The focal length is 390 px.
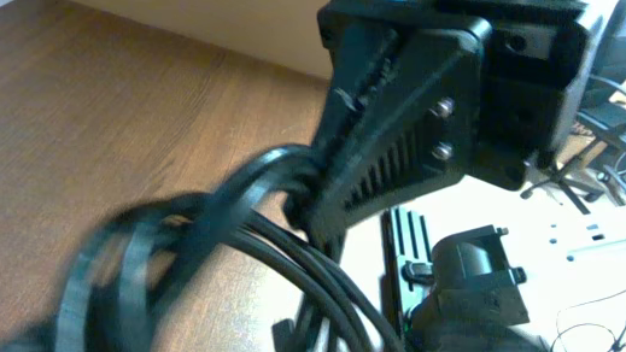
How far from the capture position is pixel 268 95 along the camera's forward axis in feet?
2.439

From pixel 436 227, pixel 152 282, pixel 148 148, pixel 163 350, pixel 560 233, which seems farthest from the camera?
pixel 436 227

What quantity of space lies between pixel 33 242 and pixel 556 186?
2.874 metres

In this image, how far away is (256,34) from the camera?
2.658ft

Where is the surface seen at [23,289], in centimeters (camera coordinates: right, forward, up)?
(-28.1, 36.1, -11.1)

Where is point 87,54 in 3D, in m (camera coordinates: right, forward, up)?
(-0.397, 0.657, 0.213)

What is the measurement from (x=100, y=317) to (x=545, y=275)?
1.115ft

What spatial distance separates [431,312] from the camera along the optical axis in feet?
1.346

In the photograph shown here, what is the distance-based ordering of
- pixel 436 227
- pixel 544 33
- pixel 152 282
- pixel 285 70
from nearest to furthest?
1. pixel 152 282
2. pixel 544 33
3. pixel 436 227
4. pixel 285 70

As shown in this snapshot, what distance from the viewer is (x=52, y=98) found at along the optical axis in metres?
0.556

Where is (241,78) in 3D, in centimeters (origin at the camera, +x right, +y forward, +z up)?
(-14.0, 75.8, 19.0)

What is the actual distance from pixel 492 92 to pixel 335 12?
6.9cm

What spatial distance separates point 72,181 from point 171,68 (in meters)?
0.322

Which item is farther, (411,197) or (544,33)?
(411,197)

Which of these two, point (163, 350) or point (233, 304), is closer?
point (163, 350)

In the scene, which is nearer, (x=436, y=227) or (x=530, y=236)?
(x=530, y=236)

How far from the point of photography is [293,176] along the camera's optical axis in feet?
0.406

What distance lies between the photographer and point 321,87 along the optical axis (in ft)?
2.732

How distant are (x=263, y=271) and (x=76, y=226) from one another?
0.219 meters

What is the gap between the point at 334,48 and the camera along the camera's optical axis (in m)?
0.172

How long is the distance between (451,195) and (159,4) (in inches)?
26.83

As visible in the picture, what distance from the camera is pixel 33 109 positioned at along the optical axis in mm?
528

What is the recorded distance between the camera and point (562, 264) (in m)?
0.321
